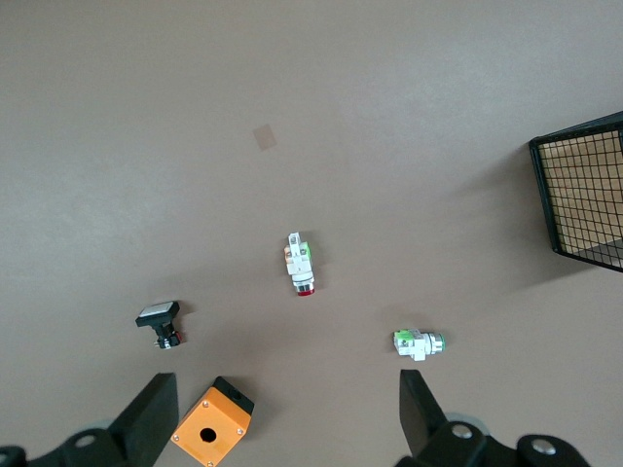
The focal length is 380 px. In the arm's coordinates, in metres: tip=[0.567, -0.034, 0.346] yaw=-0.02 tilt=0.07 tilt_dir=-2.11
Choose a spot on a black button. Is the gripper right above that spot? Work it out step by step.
Black button: pixel (161, 323)
Spot straight below the gripper: (316, 243)
Offset right in the image ≈ -0.211 m
Offset up in the image ≈ -0.100 m
Image right, in the arm's axes = (cos(yaw), sin(yaw)) = (cos(-0.02), sin(-0.02)) = (1.000, -0.020)
Image up, in the arm's axes = (-sin(yaw), cos(yaw)) = (0.020, 1.000)
Move = offset right · image right + offset up · image up = -0.211 · (1.000, -0.020) + (-0.100) · (0.020, 1.000) = (-0.213, -0.096) m
Target = tip + move = (0.567, -0.034) + (-0.213, -0.096) = (0.354, -0.130) m
Length of the move = √((-0.213)² + (-0.096)²) = 0.234 m
Lined up (within 0.02 m)? 0.234 ≥ 0.02, so no
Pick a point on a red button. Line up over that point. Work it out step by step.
Red button: pixel (300, 265)
Spot straight below the gripper: (316, 243)
Offset right in the image ≈ -0.021 m
Offset up in the image ≈ -0.021 m
Image right, in the arm's axes = (cos(yaw), sin(yaw)) = (cos(-0.02), sin(-0.02)) = (1.000, -0.020)
Image up, in the arm's axes = (-sin(yaw), cos(yaw)) = (0.020, 1.000)
Move = offset right · image right + offset up · image up = -0.021 · (1.000, -0.020) + (-0.021) · (0.020, 1.000) = (-0.021, -0.021) m
Target = tip + move = (0.567, -0.034) + (-0.021, -0.021) = (0.546, -0.055) m
Length of the move = √((-0.021)² + (-0.021)²) = 0.030 m
Lined up already (within 0.02 m)? 0.030 ≥ 0.02, so no
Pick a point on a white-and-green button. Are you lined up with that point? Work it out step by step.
White-and-green button: pixel (419, 343)
Spot straight below the gripper: (316, 243)
Offset right in the image ≈ 0.134 m
Offset up in the image ≈ -0.131 m
Image right, in the arm's axes = (cos(yaw), sin(yaw)) = (cos(-0.02), sin(-0.02)) = (1.000, -0.020)
Image up, in the arm's axes = (-sin(yaw), cos(yaw)) = (0.020, 1.000)
Move = offset right · image right + offset up · image up = 0.134 · (1.000, -0.020) + (-0.131) · (0.020, 1.000) = (0.131, -0.134) m
Target = tip + move = (0.567, -0.034) + (0.131, -0.134) = (0.698, -0.168) m
Length of the move = √(0.131² + (-0.134)²) = 0.187 m
Lined up (within 0.02 m)? 0.187 ≥ 0.02, so no
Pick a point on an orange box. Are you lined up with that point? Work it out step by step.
Orange box: pixel (212, 426)
Spot straight below the gripper: (316, 243)
Offset right in the image ≈ -0.139 m
Offset up in the image ≈ -0.231 m
Image right, in the arm's axes = (cos(yaw), sin(yaw)) = (cos(-0.02), sin(-0.02)) = (1.000, -0.020)
Image up, in the arm's axes = (-sin(yaw), cos(yaw)) = (0.020, 1.000)
Move = offset right · image right + offset up · image up = -0.139 · (1.000, -0.020) + (-0.231) · (0.020, 1.000) = (-0.144, -0.228) m
Target = tip + move = (0.567, -0.034) + (-0.144, -0.228) = (0.423, -0.262) m
Length of the move = √((-0.144)² + (-0.228)²) = 0.270 m
Lined up (within 0.02 m)? 0.270 ≥ 0.02, so no
